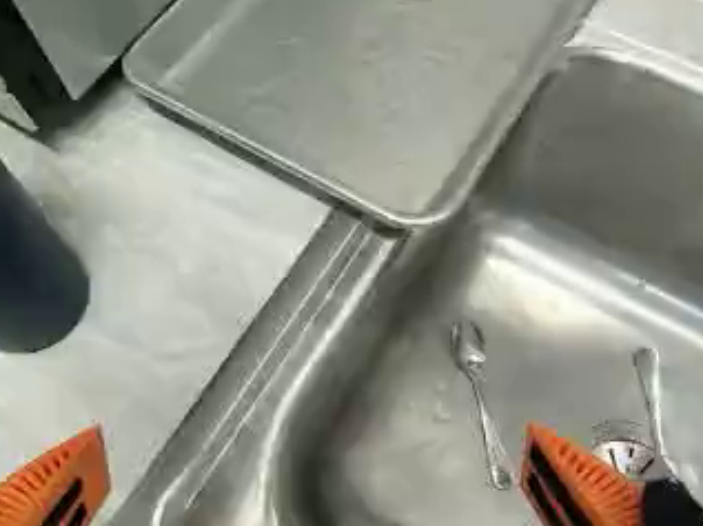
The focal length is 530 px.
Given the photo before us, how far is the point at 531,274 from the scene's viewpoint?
54.9 centimetres

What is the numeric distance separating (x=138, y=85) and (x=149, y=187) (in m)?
0.065

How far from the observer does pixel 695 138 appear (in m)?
0.422

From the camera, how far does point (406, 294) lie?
1.200 feet

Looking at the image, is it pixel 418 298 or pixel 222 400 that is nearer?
pixel 222 400

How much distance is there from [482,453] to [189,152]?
364 mm

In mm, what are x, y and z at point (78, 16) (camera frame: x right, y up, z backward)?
(-155, 138, -304)

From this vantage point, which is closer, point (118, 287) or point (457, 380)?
point (118, 287)

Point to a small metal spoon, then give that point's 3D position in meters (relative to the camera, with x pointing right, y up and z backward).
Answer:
[471,349], at (0.115, -0.086, -0.516)

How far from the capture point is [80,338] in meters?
0.299

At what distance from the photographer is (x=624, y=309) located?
0.535m

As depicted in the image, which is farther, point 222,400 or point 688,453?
point 688,453

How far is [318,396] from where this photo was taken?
0.298 metres

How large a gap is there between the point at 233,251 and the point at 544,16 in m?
0.285

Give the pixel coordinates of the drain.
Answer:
(624, 449)

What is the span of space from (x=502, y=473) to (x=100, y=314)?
374 mm

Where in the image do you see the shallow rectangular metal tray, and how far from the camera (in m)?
[378,7], 0.416 m

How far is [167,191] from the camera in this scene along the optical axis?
343 mm

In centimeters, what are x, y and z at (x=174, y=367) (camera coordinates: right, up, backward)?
(-10.3, -6.1, -29.5)

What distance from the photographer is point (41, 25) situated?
0.283 metres
